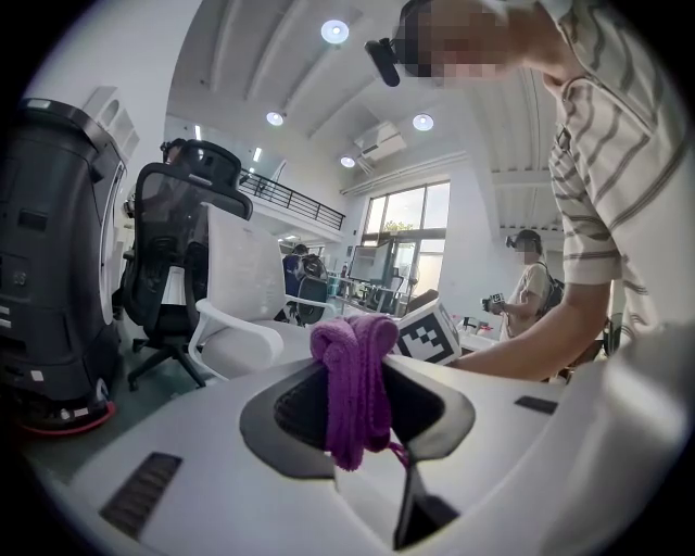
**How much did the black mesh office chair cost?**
Can't tell from the photo

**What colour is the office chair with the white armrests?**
White

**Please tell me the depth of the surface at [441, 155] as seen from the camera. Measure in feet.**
11.3 ft.

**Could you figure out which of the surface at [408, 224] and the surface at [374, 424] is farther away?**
The surface at [408, 224].

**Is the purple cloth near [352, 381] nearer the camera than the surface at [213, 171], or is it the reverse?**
The purple cloth near [352, 381].

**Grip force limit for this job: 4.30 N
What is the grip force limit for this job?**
4.30 N

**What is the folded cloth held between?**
The gripper's dark jaws

